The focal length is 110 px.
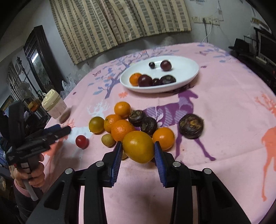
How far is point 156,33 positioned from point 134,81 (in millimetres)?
870

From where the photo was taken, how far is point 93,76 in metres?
0.571

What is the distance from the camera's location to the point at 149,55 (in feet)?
1.741

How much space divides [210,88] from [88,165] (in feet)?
1.087

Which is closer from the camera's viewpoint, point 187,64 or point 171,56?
point 187,64

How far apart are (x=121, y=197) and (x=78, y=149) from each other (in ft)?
0.525

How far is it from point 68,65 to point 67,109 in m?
1.339

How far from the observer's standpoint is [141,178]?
14.0 cm

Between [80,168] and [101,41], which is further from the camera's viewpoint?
[101,41]

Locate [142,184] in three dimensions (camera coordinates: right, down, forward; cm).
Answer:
(0.5, 9.7, 13.4)

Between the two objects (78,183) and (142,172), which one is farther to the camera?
(142,172)

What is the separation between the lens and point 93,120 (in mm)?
224

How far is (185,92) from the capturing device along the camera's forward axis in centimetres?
23.7

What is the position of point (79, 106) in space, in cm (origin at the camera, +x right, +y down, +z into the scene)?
(-22.6, -4.2, 35.6)

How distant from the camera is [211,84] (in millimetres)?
226

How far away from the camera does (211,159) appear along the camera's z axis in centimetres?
12.2

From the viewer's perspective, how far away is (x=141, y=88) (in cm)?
24.0
